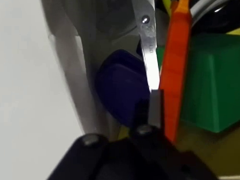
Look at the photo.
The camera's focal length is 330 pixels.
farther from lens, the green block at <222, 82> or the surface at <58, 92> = The surface at <58, 92>.
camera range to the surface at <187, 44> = 16.5 cm.
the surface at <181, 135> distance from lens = 27.5 cm.
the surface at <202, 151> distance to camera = 25.3 cm.
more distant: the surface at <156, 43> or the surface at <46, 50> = The surface at <46, 50>.
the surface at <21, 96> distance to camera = 34.5 cm.
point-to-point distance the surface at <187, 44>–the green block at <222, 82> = 3.8 cm.
